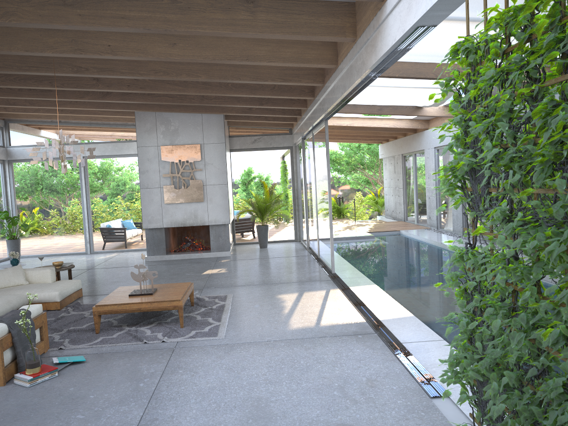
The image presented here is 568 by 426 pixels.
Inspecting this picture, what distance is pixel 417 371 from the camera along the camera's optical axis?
4.18m

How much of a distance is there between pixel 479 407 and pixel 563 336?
95 cm

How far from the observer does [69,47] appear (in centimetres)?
611

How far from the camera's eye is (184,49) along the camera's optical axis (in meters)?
6.20

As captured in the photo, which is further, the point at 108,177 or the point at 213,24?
the point at 108,177

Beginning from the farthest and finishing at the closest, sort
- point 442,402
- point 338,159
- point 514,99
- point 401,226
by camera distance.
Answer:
1. point 338,159
2. point 401,226
3. point 442,402
4. point 514,99

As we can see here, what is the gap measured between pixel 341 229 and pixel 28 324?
1241cm

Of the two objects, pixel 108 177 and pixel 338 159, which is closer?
pixel 108 177

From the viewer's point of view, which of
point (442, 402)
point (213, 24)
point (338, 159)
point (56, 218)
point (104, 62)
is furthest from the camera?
point (338, 159)

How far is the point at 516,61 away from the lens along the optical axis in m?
2.04

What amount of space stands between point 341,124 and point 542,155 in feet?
44.1

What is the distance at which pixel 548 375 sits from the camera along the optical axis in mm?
2023

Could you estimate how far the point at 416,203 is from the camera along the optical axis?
1677cm

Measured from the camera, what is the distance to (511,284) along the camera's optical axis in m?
2.28

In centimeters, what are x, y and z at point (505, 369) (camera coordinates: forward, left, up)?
(235, -106, -75)

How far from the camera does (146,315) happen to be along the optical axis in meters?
6.50

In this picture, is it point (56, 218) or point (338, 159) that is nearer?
point (56, 218)

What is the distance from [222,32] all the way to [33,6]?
6.23 ft

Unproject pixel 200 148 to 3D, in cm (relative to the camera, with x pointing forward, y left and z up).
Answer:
(1148, 195, 150)

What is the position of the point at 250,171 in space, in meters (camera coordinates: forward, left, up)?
(13.76, 0.94, 1.17)

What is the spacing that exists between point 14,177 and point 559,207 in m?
14.3

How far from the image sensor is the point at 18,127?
1329 cm

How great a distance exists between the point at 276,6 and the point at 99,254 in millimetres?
10065
